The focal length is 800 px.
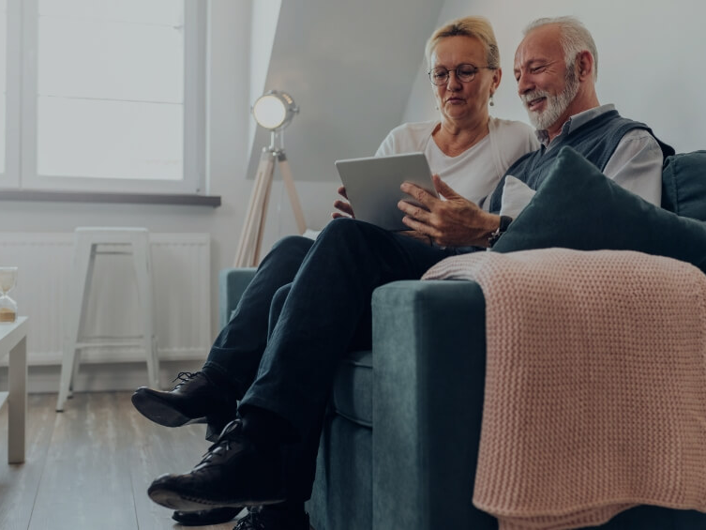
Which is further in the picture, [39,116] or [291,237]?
[39,116]

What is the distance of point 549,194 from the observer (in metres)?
1.32

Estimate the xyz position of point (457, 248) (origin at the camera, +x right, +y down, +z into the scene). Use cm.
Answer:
(26, -4, 197)

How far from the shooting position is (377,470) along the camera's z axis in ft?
4.12

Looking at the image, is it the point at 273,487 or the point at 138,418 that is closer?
the point at 273,487

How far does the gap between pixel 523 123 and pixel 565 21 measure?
0.42m

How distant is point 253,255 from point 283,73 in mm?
813

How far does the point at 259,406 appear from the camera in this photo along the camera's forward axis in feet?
4.41

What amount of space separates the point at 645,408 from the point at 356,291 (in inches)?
22.2

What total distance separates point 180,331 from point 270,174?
896mm

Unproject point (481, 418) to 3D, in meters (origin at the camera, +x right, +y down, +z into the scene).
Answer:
(0.18, 0.22, 1.14)

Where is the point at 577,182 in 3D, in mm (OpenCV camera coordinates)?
(369, -136, 1304)

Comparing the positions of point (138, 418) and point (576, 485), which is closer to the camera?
point (576, 485)

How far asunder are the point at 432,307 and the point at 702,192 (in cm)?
77

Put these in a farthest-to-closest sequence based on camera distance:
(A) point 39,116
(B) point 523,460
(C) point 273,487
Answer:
(A) point 39,116 > (C) point 273,487 > (B) point 523,460

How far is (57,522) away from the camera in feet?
6.28

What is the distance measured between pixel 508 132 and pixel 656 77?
1.42ft

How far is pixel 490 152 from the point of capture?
228 centimetres

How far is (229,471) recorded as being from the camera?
133 centimetres

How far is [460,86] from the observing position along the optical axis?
2.34m

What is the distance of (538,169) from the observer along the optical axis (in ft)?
6.45

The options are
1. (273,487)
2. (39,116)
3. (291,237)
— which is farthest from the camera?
(39,116)

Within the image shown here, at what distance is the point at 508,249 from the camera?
1330 millimetres
